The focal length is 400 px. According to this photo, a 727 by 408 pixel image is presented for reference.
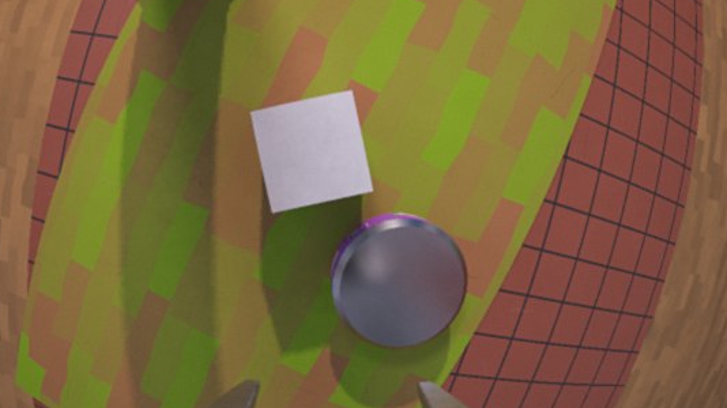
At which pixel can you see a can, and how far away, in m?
(398, 280), 0.237 m

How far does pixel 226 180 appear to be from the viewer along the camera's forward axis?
0.253m

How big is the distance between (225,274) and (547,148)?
0.247 meters

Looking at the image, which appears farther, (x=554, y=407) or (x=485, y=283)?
(x=554, y=407)

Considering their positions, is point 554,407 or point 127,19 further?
point 554,407

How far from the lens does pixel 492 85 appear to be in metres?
0.267

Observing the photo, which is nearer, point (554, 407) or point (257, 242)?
point (257, 242)

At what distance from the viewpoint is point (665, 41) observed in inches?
11.15

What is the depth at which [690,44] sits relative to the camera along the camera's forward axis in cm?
28.8

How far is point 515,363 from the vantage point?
29.5 centimetres

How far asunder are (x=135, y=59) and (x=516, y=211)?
0.292 metres

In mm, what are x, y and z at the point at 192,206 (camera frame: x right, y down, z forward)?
(-114, 1, 252)

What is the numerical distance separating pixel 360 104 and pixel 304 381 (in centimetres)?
20.0

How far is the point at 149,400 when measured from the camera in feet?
0.861

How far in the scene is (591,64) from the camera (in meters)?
0.274

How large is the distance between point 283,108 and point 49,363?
0.295 m

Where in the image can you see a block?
[311,151]

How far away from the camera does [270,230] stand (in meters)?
0.260

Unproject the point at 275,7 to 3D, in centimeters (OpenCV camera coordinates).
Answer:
(-5.8, -13.2, 24.4)
